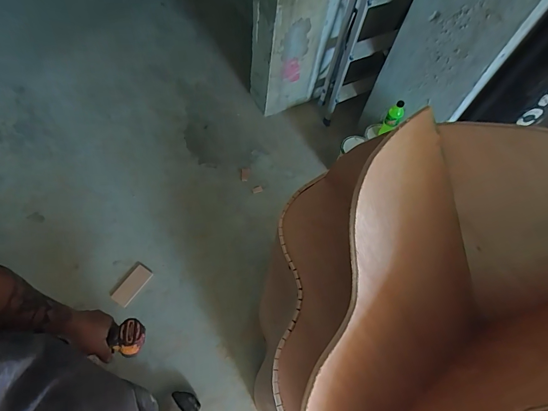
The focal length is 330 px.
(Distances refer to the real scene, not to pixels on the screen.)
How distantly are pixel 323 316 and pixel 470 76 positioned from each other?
44.48 inches

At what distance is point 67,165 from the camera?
164.9 cm

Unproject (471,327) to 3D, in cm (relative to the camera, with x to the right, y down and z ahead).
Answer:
(32.0, 20.0, 56.5)

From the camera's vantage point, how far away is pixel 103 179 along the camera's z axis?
65.37 inches

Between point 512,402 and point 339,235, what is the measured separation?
0.408 metres

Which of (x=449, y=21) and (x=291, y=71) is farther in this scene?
(x=291, y=71)

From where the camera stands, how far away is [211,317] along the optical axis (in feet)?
4.428

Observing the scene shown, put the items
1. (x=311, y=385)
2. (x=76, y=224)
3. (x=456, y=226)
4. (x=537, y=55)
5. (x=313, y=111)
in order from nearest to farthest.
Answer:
(x=311, y=385)
(x=456, y=226)
(x=537, y=55)
(x=76, y=224)
(x=313, y=111)

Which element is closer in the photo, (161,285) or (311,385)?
(311,385)

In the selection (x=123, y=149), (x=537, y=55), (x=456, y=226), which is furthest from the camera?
(x=123, y=149)

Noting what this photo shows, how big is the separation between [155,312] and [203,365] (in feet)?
0.963

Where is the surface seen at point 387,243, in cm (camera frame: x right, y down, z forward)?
(15.9, 5.4, 48.1)

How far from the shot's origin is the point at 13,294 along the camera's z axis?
41.4 centimetres

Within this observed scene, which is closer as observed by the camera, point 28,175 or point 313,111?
point 28,175

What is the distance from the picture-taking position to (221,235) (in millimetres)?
1539

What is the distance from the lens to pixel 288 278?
1396 mm

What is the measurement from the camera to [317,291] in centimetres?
74.3

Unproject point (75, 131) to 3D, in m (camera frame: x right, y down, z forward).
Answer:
(-1.094, -0.407, 1.727)

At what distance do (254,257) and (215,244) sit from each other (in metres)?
0.204

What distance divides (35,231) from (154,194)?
567 millimetres

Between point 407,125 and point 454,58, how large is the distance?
112.5 cm

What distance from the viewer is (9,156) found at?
158.1 cm

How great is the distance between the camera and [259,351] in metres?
1.291
